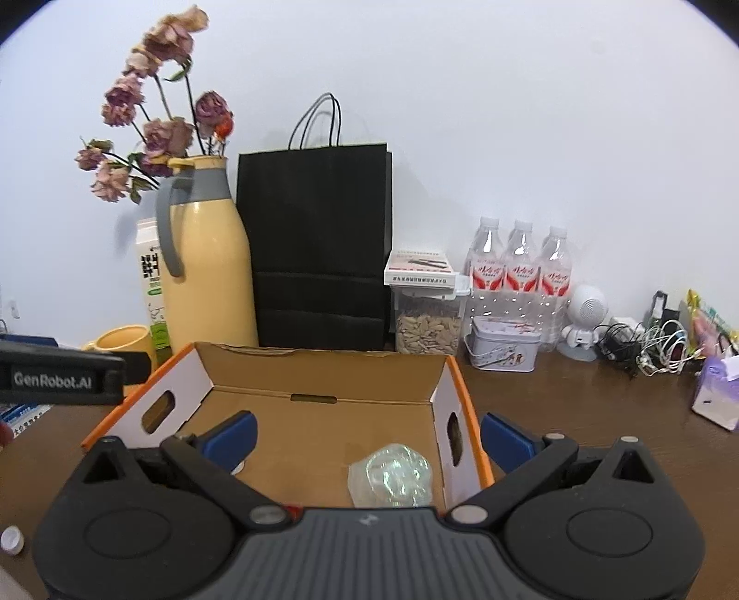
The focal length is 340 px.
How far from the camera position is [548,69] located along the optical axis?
425 millimetres

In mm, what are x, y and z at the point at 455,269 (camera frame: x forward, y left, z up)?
(601, -154, 114)

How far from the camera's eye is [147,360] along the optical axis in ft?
0.555

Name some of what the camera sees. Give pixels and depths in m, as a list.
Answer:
- cardboard box (324,367): 0.408 m
- crumpled bottle (390,480): 0.231 m

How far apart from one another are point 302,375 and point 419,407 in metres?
0.149

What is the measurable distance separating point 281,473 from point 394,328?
1.034 ft

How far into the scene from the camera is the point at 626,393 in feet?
1.405

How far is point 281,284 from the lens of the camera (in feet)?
1.772

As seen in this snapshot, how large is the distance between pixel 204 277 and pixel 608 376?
2.100 ft

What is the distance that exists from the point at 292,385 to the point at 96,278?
77.5 centimetres

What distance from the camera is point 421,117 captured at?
1.669 feet

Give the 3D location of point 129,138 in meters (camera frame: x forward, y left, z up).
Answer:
(0.579, 0.583, 0.473)

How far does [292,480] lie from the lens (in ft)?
0.992

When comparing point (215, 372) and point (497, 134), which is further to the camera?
point (497, 134)

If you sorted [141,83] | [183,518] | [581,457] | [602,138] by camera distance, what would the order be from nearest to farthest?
[183,518], [581,457], [141,83], [602,138]

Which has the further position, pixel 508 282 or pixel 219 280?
pixel 508 282

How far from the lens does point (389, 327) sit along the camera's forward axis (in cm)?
55.9

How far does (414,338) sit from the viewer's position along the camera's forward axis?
1.701 feet
